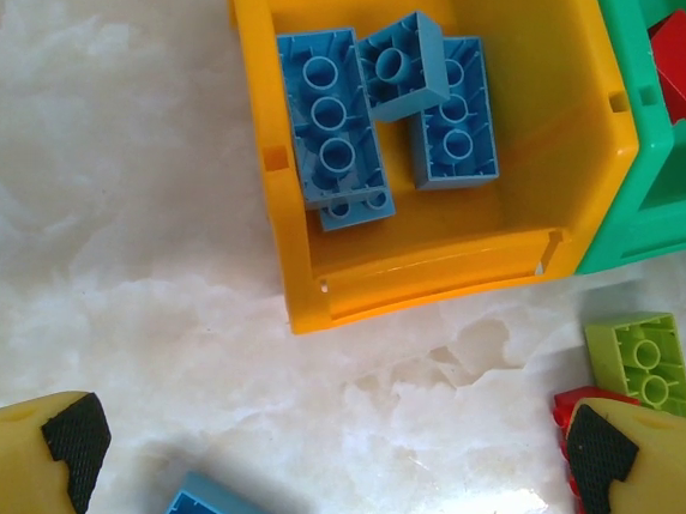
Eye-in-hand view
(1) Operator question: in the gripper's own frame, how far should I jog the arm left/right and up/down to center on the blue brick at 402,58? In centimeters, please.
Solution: right by 2.6, up by 5.8
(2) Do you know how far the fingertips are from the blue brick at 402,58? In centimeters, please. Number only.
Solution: 14.2
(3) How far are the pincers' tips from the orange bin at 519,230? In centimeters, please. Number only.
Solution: 12.0
